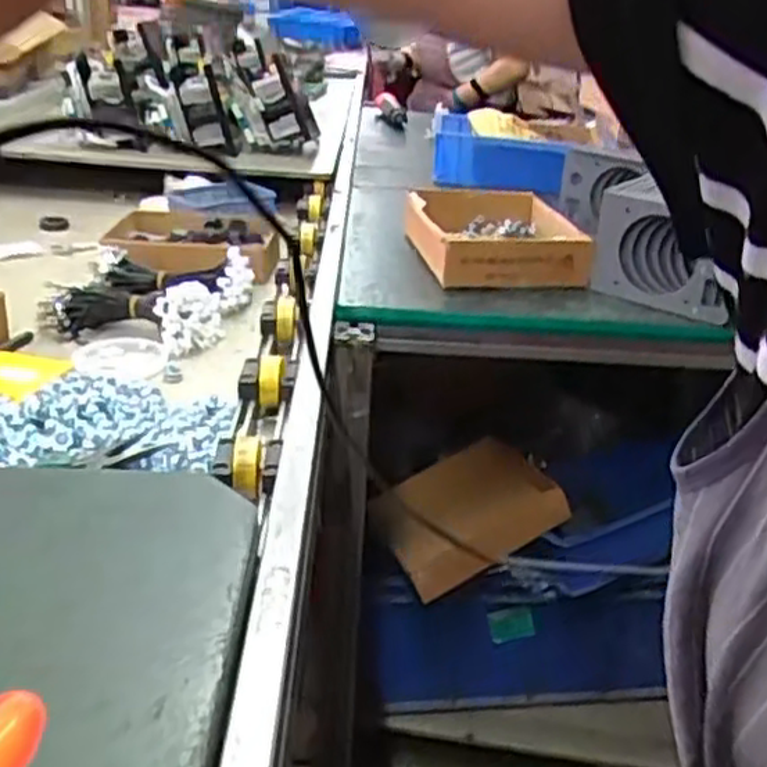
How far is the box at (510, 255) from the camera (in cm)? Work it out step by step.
Endpoints: (405, 237), (591, 238)
Real size ≈ 22.1 cm
Size in pixels = √((591 - 405)² + (238 - 237)²) = 186 px
Focal length ≈ 880 px
Depth = focal length · real size / size in pixels = 880 · 22.1 / 186 = 104.6 cm
